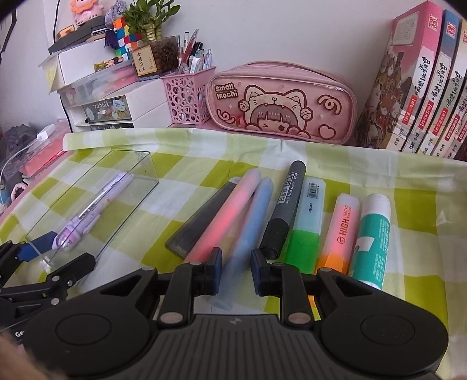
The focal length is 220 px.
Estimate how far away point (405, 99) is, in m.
0.141
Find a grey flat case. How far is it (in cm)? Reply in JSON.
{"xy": [201, 216], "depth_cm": 19.9}
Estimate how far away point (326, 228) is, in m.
0.187
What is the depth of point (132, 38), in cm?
30.4
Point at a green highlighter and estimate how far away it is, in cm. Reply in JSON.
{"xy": [307, 222], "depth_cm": 17.6}
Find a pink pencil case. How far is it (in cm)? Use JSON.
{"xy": [280, 102], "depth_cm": 27.4}
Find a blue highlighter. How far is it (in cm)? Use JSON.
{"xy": [250, 225], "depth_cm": 17.3}
